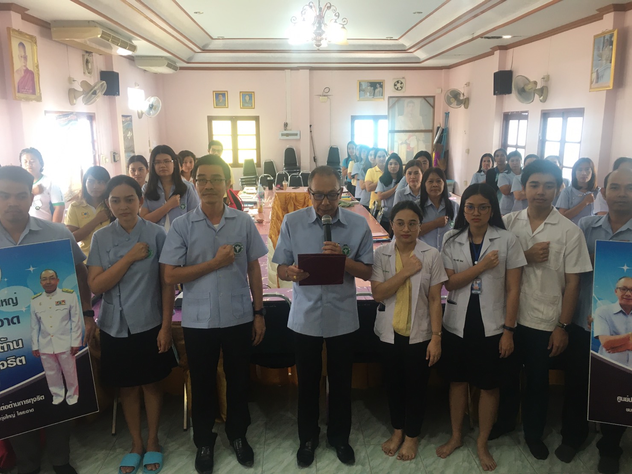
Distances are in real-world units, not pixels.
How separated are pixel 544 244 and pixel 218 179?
1725 millimetres

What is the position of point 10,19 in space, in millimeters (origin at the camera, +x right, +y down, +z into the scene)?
(-3398, -2420, 5138)

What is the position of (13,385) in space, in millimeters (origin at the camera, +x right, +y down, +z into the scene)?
(-1468, 719, 2241)

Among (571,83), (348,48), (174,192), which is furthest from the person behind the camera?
(348,48)

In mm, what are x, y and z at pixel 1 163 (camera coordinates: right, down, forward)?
(-3451, -811, 5076)

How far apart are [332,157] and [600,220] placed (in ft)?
31.6

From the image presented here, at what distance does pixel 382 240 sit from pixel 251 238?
6.59 feet

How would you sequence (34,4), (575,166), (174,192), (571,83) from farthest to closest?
(571,83)
(34,4)
(575,166)
(174,192)

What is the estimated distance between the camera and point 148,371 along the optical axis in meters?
2.46

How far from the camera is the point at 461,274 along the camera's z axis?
7.92 feet

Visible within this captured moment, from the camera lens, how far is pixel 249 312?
244 cm

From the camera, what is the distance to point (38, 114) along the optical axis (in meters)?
5.81

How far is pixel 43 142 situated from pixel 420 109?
29.2 feet

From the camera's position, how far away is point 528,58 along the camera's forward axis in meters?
7.67

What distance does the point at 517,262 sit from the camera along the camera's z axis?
2403 millimetres

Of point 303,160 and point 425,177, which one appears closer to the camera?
point 425,177

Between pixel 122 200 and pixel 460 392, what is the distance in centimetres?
212

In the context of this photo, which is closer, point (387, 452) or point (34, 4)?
point (387, 452)

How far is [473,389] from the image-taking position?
2940mm

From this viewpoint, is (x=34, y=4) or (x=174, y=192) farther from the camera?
(x=34, y=4)

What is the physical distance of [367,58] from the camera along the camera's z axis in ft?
36.3

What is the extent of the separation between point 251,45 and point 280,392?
886cm

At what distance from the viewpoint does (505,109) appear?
8627mm
